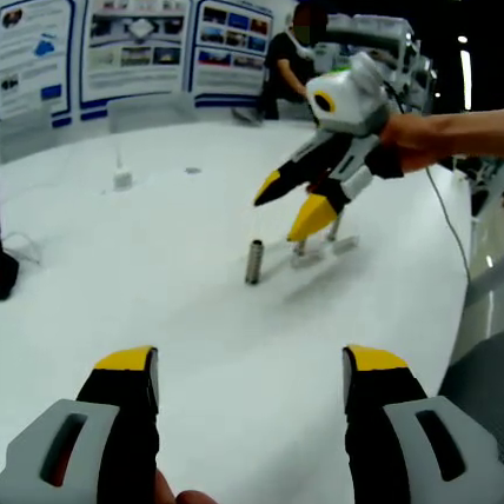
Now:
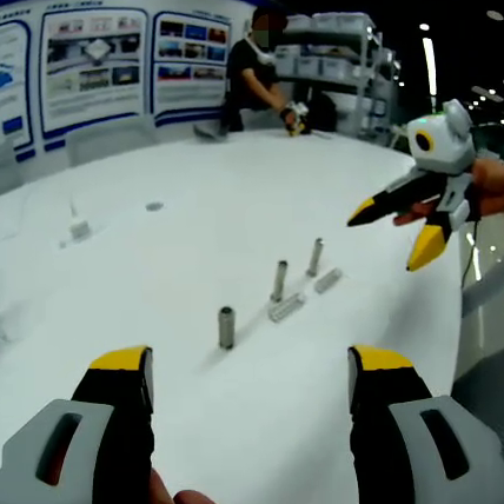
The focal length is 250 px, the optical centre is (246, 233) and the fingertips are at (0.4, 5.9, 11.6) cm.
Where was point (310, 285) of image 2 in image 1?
[329, 246]
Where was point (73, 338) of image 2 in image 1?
[107, 267]
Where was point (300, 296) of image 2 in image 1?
[320, 253]
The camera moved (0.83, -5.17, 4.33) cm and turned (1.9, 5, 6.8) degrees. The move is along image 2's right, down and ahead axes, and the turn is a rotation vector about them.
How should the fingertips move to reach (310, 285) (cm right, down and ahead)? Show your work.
Same point in image 1: (329, 246)
Lens distortion: small
Corrected for the turn = (329, 246) rotated by (-1.9, -5, -6.8) degrees = (307, 245)
Shift in y = 245 - 285 = -40 px
Pixels from centre = 245 - 233 = 12 px
Depth = (focal length · move down - pixels from centre · move ahead) / shift = (250 · (-5.17) - 12 · 4.33) / (-40) = (-1292.5 - 51.96) / (-40) = -1344.46 / (-40) = 33.6 cm
Right of the camera ≈ 8.9 cm
Down from the camera ≈ 7.3 cm
Offset = (right, down, depth) - fingertips = (8.9, 7.3, 33.6) - (0.4, 5.9, 11.6) = (8.5, 1.4, 22.0) cm
Would the fingertips close on that exact spot? no
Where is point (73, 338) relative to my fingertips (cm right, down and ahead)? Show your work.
Same point in image 1: (107, 267)
Lens distortion: too large to triangulate
Estimated depth ≈ 22.1 cm
Right of the camera ≈ -20.1 cm
Down from the camera ≈ 12.3 cm
Offset = (right, down, depth) - fingertips = (-20.1, 12.3, 22.1) - (0.4, 5.9, 11.6) = (-20.5, 6.4, 10.5) cm
Would the fingertips close on that exact spot? no
